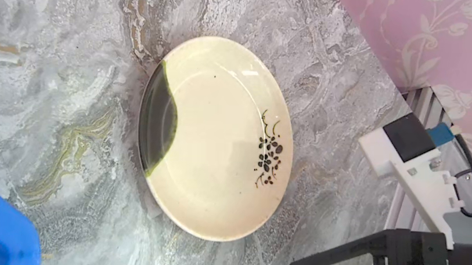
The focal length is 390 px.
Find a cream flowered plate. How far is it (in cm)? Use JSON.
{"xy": [223, 138], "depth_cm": 33.1}
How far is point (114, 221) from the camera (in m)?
0.270
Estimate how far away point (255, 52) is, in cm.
36.9
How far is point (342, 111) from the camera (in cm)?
43.1
